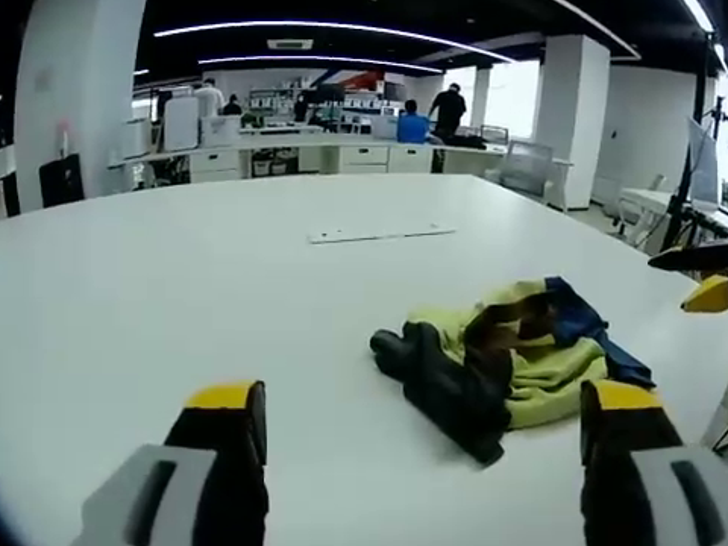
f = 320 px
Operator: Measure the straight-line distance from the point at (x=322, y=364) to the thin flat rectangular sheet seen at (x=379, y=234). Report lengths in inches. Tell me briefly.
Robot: Around 13.7 in.
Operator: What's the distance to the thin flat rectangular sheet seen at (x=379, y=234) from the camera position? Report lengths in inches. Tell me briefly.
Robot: Approximately 23.6 in.
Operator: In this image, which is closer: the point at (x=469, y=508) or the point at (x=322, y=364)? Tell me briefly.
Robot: The point at (x=469, y=508) is the nearer one.
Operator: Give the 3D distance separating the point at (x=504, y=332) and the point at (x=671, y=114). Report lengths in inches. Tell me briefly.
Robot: It comes to 210.6 in.
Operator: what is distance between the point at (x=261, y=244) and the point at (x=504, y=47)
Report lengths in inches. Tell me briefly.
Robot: Looks like 247.3 in.
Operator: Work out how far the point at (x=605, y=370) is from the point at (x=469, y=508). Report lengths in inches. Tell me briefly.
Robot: Around 7.8 in.
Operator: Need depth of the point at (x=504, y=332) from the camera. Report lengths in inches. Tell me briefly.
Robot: That's 11.3 in.
